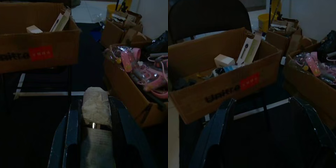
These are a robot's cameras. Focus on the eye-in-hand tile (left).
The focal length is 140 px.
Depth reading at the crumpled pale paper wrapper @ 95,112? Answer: approximately 3.4 inches
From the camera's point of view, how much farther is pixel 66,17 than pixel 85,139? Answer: approximately 22.8 inches
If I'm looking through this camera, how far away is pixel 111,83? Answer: approximately 36.7 inches
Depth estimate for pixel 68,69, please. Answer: approximately 33.0 inches
